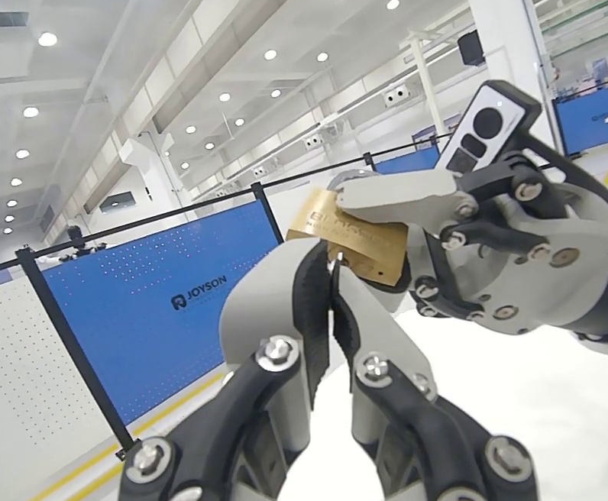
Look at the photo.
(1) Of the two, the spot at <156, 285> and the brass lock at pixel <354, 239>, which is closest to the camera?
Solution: The brass lock at pixel <354, 239> is closer.
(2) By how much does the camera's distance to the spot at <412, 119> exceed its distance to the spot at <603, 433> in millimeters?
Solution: Looks like 5820 mm.
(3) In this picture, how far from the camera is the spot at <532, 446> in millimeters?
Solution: The spot at <532, 446> sits about 330 mm away.
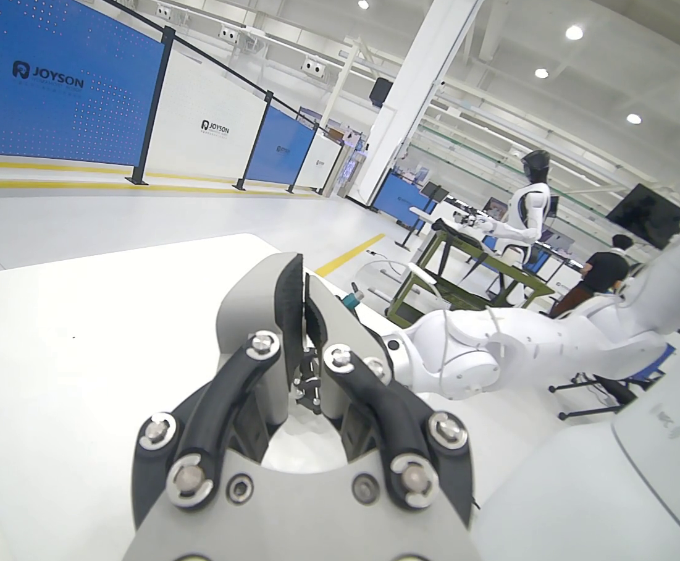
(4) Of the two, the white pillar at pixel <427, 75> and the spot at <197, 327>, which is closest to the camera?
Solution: The spot at <197, 327> is closer.
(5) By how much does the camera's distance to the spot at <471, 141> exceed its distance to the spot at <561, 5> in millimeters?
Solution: Looks like 2519 mm.
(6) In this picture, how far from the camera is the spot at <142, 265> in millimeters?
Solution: The spot at <142, 265> sits about 481 mm away.
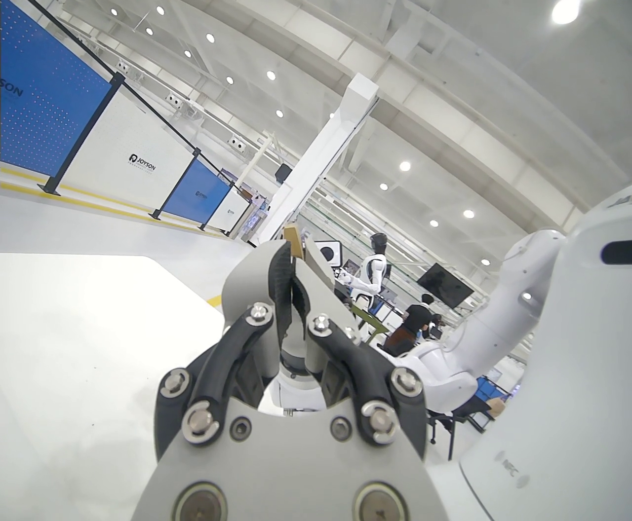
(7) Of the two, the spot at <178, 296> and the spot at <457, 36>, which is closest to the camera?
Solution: The spot at <178, 296> is closer.
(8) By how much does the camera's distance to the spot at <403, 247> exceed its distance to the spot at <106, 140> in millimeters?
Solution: Looks like 3867 mm.
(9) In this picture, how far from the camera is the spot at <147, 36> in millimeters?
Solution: The spot at <147, 36> sits about 5130 mm away.
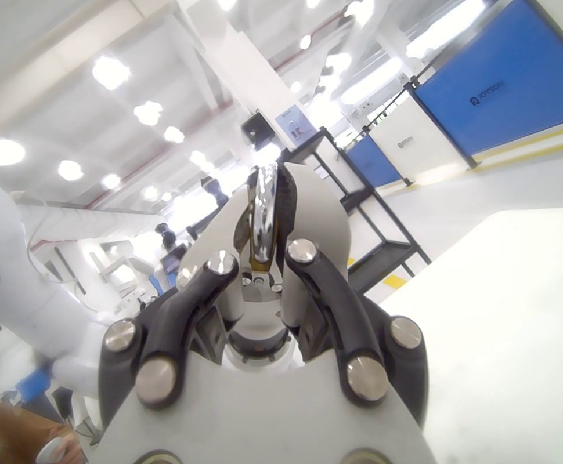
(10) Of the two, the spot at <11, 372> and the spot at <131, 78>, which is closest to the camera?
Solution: The spot at <131, 78> is closer.
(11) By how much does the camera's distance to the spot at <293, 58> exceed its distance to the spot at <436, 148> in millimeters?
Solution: Looks like 1331 mm.
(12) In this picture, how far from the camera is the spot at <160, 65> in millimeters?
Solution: The spot at <160, 65> sits about 3258 mm away.
